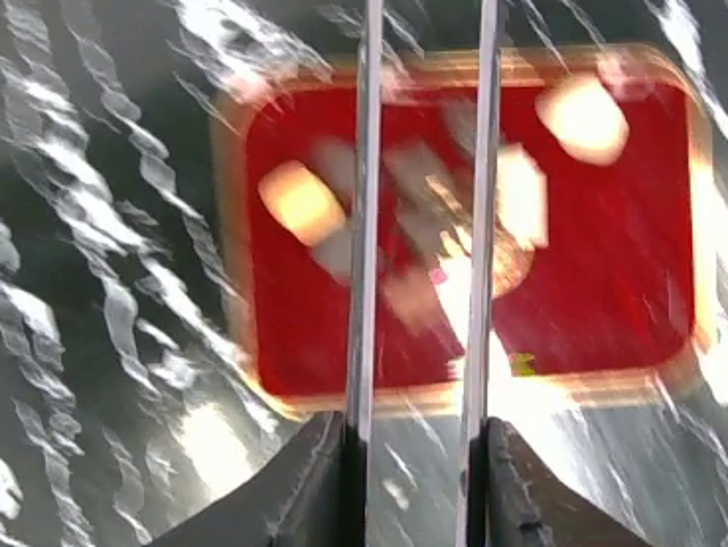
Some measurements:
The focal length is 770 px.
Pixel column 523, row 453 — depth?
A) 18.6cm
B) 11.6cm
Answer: B)
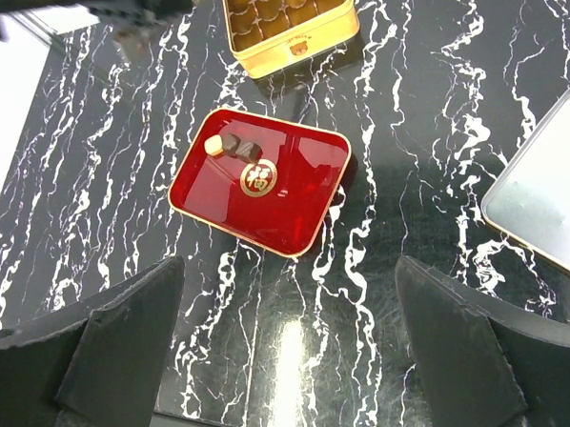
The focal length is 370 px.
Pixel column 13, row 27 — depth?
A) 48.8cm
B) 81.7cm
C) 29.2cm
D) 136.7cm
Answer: B)
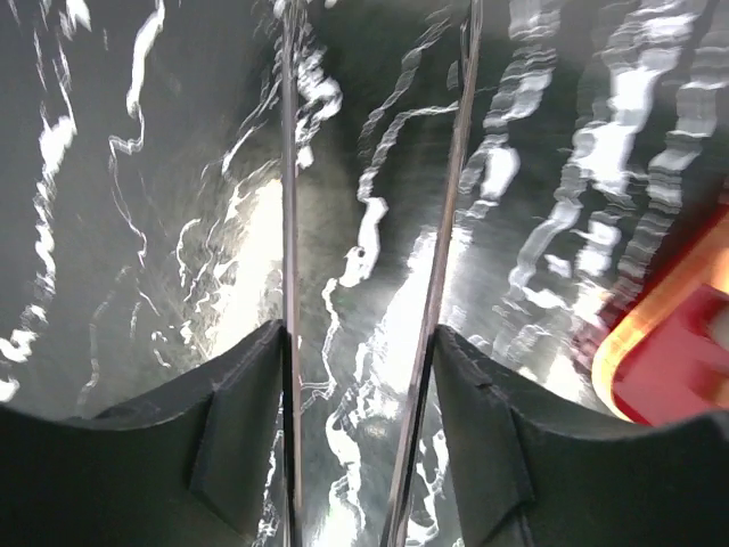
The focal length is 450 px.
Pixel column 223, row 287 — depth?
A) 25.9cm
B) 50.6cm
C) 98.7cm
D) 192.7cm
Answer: A)
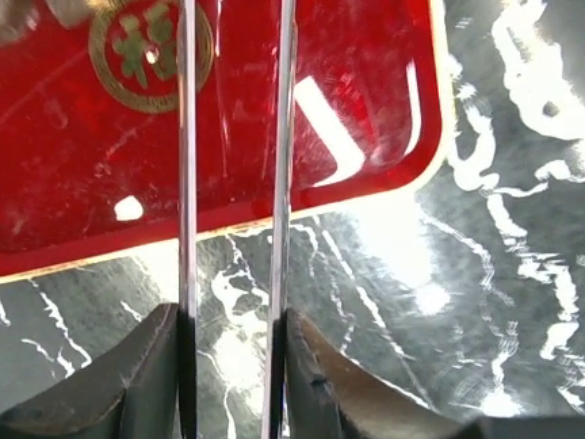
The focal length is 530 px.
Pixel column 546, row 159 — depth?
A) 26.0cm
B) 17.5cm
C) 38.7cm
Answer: A)
